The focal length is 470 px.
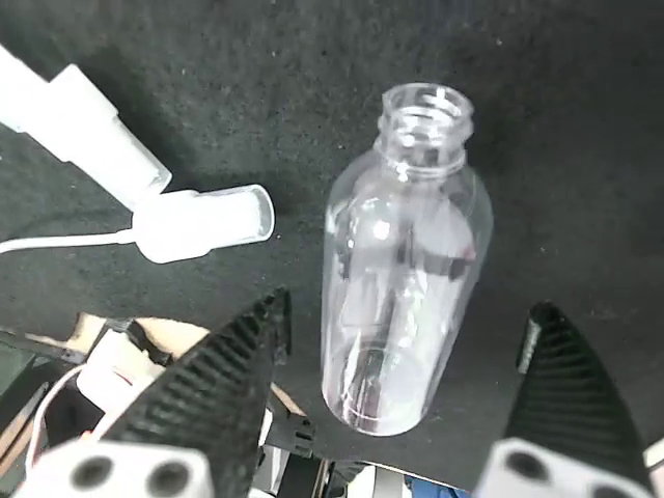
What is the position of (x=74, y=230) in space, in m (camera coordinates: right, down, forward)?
(-0.103, -0.005, 0.193)

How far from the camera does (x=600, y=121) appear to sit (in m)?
0.114

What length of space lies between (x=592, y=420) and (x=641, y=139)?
0.070 meters

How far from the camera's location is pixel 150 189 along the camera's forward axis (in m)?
0.153

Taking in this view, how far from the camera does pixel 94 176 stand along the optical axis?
0.150 meters

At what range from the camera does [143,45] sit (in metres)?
0.132

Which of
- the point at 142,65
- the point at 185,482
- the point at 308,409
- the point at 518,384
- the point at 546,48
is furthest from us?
the point at 308,409

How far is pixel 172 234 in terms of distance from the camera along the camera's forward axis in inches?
5.98

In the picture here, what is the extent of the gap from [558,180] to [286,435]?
0.658 ft

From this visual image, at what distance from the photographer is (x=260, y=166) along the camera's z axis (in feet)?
0.488

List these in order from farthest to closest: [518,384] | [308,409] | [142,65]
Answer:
[308,409] > [518,384] > [142,65]

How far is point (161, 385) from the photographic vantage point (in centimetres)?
9.6

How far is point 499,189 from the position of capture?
132mm

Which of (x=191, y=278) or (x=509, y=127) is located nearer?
(x=509, y=127)

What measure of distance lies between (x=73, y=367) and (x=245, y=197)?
206 millimetres

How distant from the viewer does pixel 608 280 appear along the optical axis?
5.57 inches

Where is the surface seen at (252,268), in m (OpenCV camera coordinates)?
(-0.028, 0.010, 0.180)

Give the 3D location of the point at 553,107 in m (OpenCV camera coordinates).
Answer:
(0.055, -0.033, 0.115)

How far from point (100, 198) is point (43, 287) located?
83 millimetres

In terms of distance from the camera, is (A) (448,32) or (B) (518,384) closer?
(A) (448,32)

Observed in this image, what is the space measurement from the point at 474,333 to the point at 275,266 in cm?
7.7

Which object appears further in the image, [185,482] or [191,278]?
[191,278]

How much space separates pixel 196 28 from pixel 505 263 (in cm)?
11.2
